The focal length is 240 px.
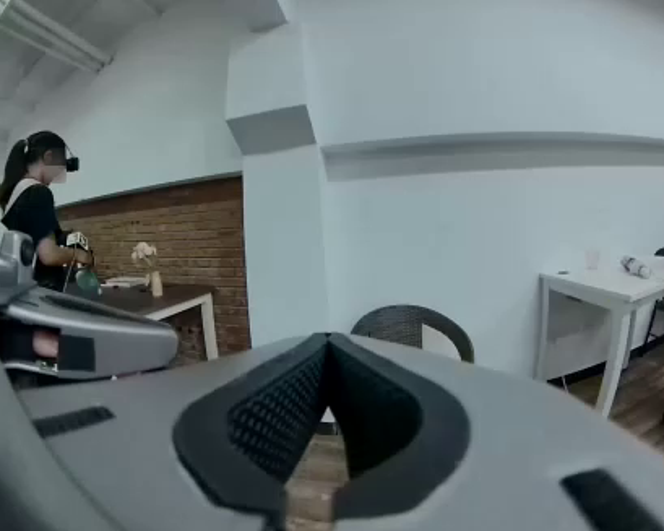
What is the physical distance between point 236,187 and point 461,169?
1296 millimetres

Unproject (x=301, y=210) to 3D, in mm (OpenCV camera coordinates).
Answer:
(-145, -256, 1118)

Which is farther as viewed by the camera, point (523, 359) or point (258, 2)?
point (523, 359)

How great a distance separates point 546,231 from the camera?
1099mm

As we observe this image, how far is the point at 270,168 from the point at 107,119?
175.4 centimetres

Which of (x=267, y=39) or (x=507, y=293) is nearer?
(x=267, y=39)

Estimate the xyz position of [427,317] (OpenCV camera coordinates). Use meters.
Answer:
(0.467, 0.265, 1.184)

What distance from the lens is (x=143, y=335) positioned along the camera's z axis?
0.373 feet

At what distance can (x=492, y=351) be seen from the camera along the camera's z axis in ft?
4.036

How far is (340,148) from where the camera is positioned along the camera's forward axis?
1.133 m

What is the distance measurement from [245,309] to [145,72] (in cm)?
201.4

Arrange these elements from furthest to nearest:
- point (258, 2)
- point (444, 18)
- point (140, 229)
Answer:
point (140, 229), point (444, 18), point (258, 2)

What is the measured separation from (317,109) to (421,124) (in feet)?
1.702

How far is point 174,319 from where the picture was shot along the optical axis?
5.109 feet

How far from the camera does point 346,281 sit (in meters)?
1.306

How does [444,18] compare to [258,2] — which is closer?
[258,2]

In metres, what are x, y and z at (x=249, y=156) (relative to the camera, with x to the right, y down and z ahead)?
(-0.429, -0.547, 1.131)

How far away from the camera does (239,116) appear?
95.5 cm

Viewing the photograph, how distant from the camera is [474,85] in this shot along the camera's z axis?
91.9 centimetres

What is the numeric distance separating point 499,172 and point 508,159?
0.102 m

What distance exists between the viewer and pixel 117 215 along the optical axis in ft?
5.225

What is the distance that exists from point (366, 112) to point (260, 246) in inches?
32.97

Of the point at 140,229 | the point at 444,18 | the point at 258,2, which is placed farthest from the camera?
the point at 140,229
